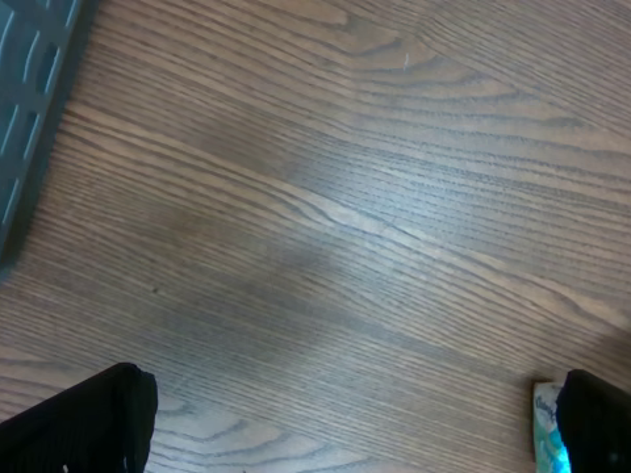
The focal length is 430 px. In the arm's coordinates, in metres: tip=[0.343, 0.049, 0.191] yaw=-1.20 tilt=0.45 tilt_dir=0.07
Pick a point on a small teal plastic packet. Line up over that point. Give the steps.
Small teal plastic packet: at (551, 451)
Spot straight below the gripper: (310, 279)
Error right in the picture ≈ 0.164 m
Error up in the picture ≈ -0.116 m
Picture right, in the arm's axes = (cos(yaw), sin(yaw)) = (cos(-1.20), sin(-1.20)) = (0.362, -0.932)
Picture up, in the arm's axes = (-sin(yaw), cos(yaw)) = (0.932, 0.362)
Move = error right · picture right + error up · picture up = 0.164 · (0.362, -0.932) + (-0.116) · (0.932, 0.362) = (-0.049, -0.195) m
New position = tip + move = (0.343, 0.049) + (-0.049, -0.195) = (0.294, -0.146) m
Length of the move = √((-0.049)² + (-0.195)²) = 0.201 m
Already lined up (within 0.02 m)? 0.201 ≥ 0.02, so no
